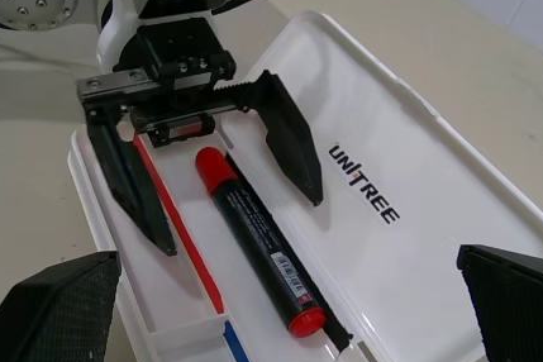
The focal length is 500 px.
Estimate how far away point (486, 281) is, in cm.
9.3
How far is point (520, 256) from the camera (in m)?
0.09
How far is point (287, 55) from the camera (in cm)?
28.9
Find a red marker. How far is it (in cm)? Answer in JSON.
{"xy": [301, 314], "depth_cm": 21.9}
